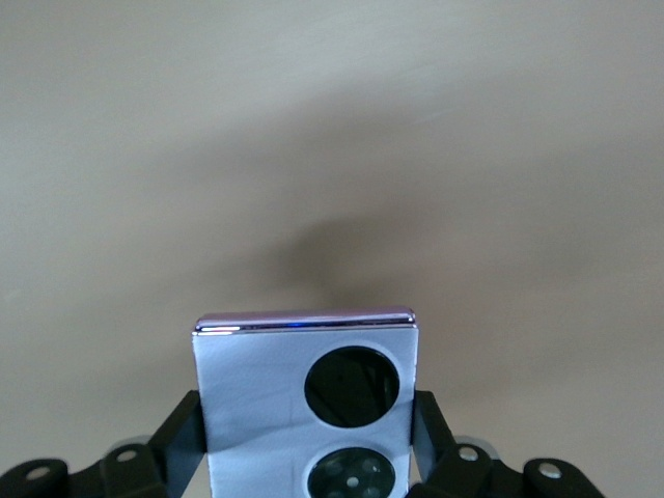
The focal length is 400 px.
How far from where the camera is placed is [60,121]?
0.248 meters

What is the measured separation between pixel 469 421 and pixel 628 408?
0.438 ft

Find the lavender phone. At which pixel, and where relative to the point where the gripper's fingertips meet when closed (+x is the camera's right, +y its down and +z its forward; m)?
(260, 394), offset (-0.015, -0.015, -0.030)

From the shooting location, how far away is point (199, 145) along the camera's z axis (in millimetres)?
255

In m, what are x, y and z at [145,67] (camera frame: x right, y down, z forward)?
(-0.112, -0.110, 0.237)

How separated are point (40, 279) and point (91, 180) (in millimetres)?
91

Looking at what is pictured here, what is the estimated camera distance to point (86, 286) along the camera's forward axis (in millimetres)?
293

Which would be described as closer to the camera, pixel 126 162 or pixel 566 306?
pixel 126 162

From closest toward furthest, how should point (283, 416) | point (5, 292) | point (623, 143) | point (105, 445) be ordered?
point (283, 416)
point (623, 143)
point (5, 292)
point (105, 445)

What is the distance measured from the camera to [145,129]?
0.250 m

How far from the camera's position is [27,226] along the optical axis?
275 mm

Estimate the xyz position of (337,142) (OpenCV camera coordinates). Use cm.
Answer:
(0.2, -7.0, 25.4)

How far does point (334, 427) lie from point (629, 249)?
0.261 meters

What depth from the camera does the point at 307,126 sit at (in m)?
0.250

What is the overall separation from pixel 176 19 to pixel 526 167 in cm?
23.1

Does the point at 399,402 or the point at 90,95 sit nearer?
the point at 399,402

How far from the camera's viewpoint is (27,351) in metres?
0.314

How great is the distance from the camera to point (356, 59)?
236mm
